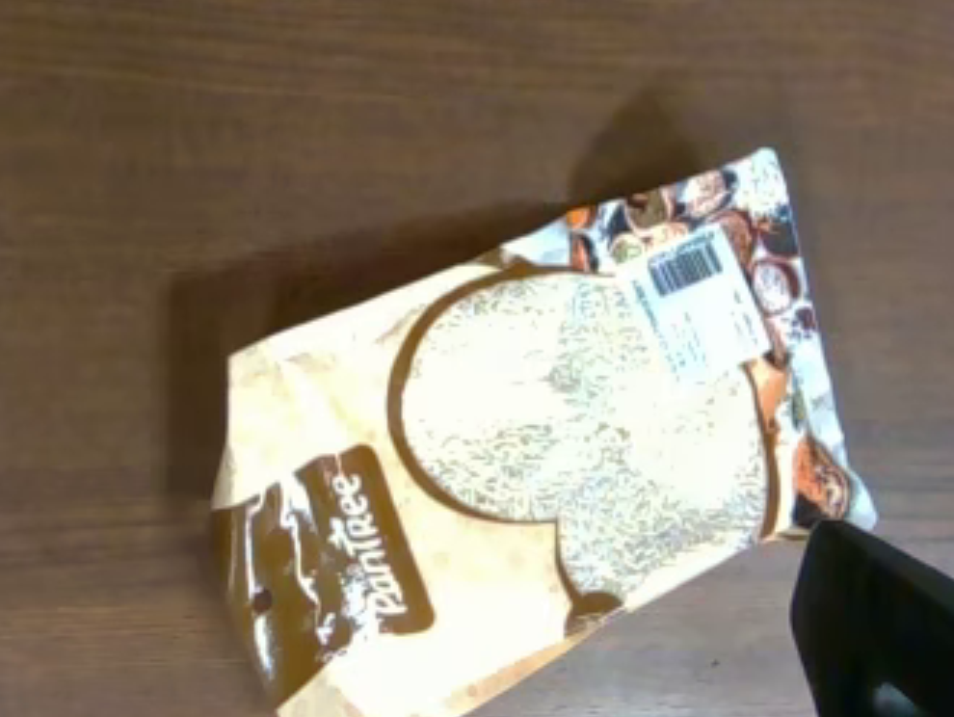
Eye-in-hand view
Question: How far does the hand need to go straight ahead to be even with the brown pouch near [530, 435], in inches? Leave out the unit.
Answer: 7.6

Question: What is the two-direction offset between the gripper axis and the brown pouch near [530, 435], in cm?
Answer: 6.7 to the right, 13.0 down

